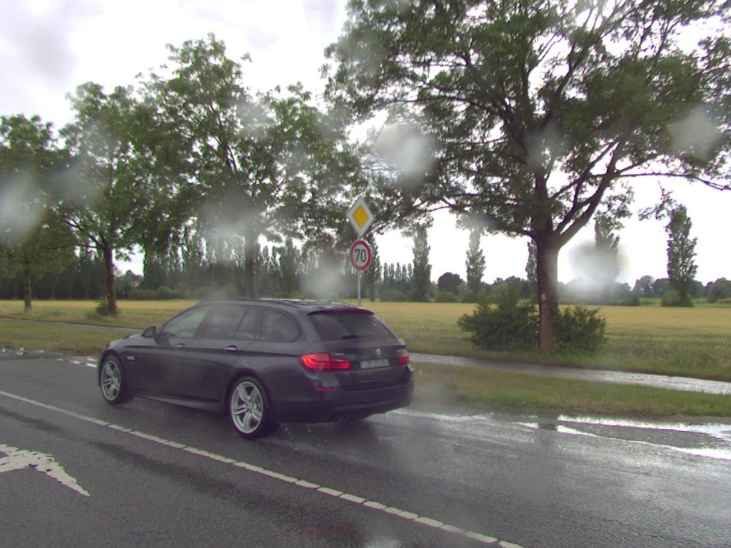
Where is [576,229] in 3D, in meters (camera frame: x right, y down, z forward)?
(6.01, -1.23, 17.04)

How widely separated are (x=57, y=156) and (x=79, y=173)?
14.8ft

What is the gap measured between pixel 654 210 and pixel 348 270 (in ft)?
42.4

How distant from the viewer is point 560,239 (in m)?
16.9

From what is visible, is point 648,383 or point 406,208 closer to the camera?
point 648,383

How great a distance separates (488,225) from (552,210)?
193 centimetres

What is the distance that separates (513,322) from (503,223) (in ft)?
9.55

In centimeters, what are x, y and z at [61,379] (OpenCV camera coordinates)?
(-552, 187, 1105)

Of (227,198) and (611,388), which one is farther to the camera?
(227,198)

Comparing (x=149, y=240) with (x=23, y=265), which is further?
(x=23, y=265)

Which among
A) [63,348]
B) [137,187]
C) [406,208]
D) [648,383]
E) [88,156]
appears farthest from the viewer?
[88,156]

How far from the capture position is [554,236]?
16541mm

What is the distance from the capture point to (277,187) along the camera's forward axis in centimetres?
2690

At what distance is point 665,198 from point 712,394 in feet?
38.9

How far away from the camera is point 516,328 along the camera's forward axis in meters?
17.2

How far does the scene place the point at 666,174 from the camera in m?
16.3

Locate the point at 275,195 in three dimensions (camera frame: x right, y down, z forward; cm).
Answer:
(-365, -313, 2469)

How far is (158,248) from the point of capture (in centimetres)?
2811

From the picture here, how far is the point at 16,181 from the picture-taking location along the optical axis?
30.5 m

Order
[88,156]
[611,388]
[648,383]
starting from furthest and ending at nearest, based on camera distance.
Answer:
[88,156] > [648,383] > [611,388]

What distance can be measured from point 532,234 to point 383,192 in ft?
18.6

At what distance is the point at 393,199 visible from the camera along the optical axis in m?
19.8

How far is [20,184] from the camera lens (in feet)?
101
